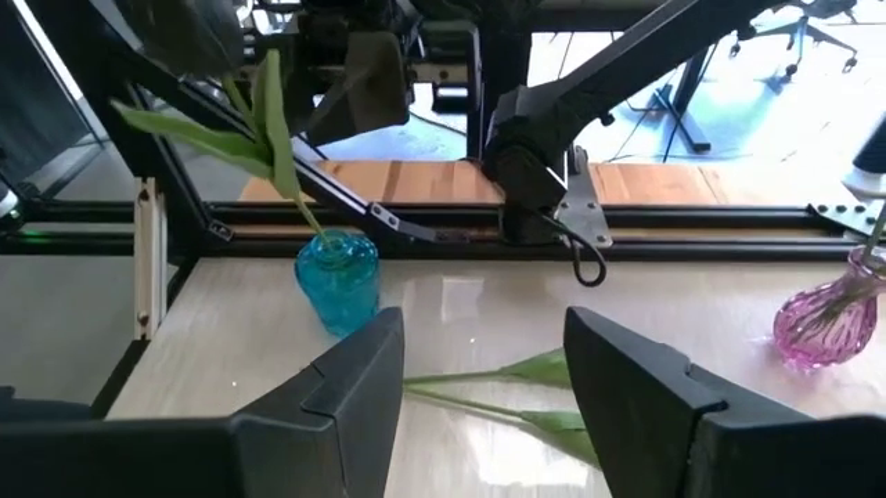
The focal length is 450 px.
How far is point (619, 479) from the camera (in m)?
0.08
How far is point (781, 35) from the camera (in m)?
2.81
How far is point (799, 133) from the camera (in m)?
2.15
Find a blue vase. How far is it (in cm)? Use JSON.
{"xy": [335, 278], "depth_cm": 36.8}
